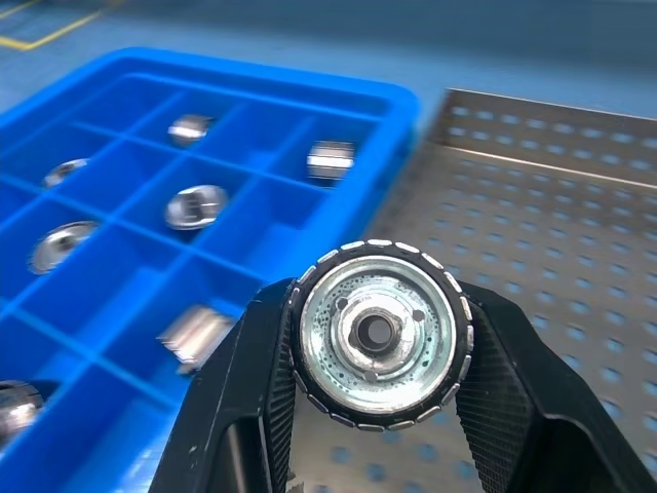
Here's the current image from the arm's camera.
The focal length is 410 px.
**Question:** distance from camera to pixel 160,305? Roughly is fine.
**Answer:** 18 cm

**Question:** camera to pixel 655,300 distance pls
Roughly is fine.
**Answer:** 20 cm

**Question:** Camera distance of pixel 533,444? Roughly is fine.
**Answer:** 6 cm

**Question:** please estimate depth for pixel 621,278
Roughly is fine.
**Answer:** 21 cm

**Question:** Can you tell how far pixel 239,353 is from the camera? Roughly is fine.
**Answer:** 7 cm

